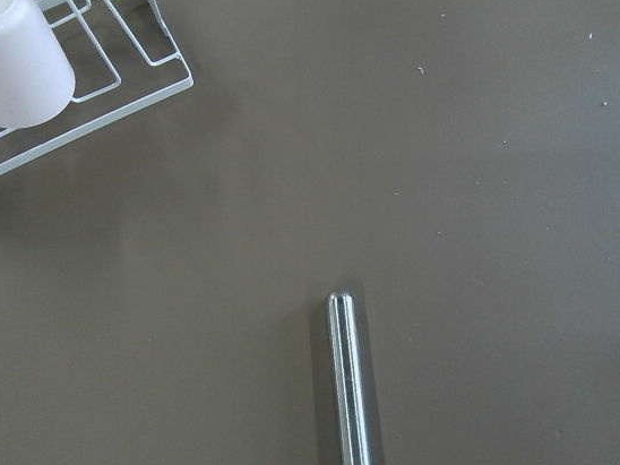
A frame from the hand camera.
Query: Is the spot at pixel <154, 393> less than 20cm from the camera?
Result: no
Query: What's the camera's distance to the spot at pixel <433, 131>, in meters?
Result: roughly 0.478m
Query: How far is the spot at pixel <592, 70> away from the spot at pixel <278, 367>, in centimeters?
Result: roughly 40.4cm
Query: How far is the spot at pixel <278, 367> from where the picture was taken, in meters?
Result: roughly 0.426m
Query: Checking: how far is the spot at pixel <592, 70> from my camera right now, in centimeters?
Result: roughly 50.1cm
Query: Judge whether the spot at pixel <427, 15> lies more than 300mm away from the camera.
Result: yes
